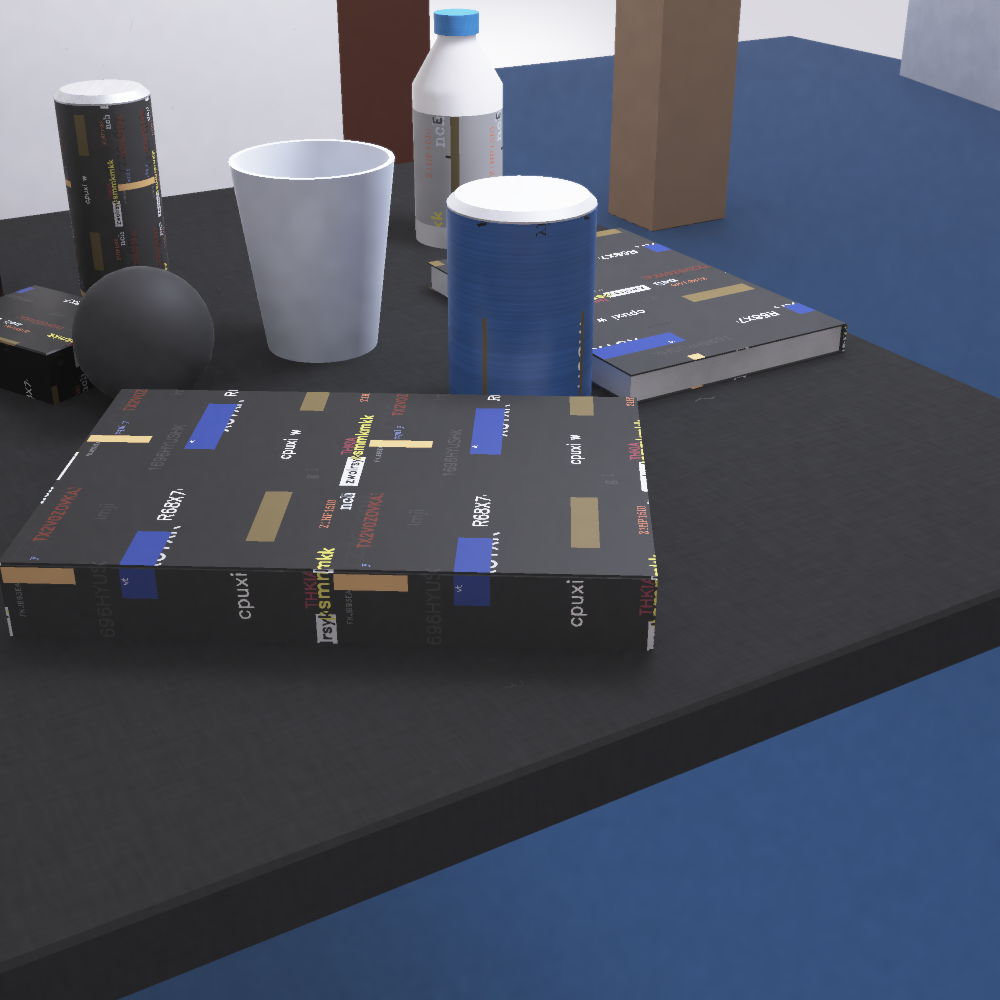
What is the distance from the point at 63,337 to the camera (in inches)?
29.26

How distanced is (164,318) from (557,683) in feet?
1.00

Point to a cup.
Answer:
(316, 242)

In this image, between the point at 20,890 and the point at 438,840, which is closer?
the point at 20,890

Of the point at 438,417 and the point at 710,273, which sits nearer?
the point at 438,417

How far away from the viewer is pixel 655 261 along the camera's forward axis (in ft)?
2.94

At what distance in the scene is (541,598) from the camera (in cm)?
52.3

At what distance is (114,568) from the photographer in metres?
0.52

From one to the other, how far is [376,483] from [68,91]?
0.36 m

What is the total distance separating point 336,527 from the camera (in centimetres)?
55.0

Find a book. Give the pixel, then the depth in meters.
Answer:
(686,322), 0.797 meters

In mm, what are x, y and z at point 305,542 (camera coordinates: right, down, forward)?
(-74, 16, 540)

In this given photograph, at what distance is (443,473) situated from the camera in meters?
0.59

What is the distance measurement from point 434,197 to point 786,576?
48.0cm

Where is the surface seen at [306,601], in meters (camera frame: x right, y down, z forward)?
(-0.072, 0.038, 0.527)

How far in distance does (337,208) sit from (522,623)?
0.31 m

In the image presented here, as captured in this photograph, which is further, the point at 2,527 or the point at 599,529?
the point at 2,527

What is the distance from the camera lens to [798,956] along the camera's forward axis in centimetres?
149.5

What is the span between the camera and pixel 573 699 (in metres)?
0.50
